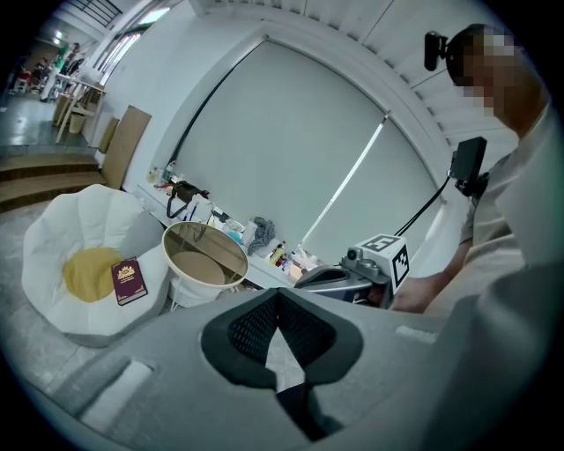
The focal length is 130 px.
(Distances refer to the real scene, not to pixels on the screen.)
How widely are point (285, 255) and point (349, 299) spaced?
1.197 meters

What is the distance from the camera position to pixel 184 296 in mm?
687

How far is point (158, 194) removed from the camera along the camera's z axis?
1.049m

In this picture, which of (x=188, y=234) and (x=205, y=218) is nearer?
(x=188, y=234)

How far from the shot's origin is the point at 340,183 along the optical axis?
1.290 meters

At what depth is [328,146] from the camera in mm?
1207

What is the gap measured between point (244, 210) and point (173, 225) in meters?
0.698

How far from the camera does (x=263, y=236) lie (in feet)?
3.931

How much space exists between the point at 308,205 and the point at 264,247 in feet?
2.007

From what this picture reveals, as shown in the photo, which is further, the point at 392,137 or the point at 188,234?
the point at 392,137

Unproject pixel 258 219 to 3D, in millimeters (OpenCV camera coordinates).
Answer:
(-219, -30, 1319)

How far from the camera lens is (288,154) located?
1.228 metres

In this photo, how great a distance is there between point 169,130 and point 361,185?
2.084m

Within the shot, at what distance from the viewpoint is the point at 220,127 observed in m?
1.160

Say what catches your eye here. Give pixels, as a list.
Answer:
- book (129, 281)
- sofa (62, 229)

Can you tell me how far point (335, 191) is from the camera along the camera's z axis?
4.293 ft

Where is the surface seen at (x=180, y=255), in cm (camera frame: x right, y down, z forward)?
(-80.6, 26.0, 90.8)
